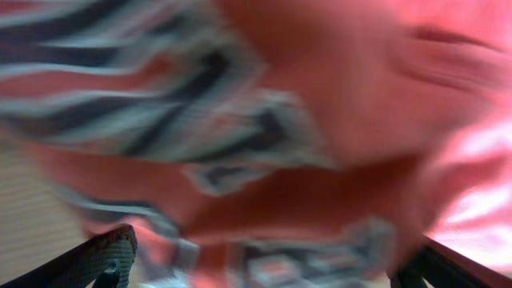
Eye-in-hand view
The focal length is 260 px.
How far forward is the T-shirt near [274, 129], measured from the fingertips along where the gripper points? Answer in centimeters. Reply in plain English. 4.8 centimeters in the pointing direction.
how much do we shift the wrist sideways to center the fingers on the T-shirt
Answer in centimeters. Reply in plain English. Probably 0.9 centimeters to the right.
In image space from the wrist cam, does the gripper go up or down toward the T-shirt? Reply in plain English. Should be up.
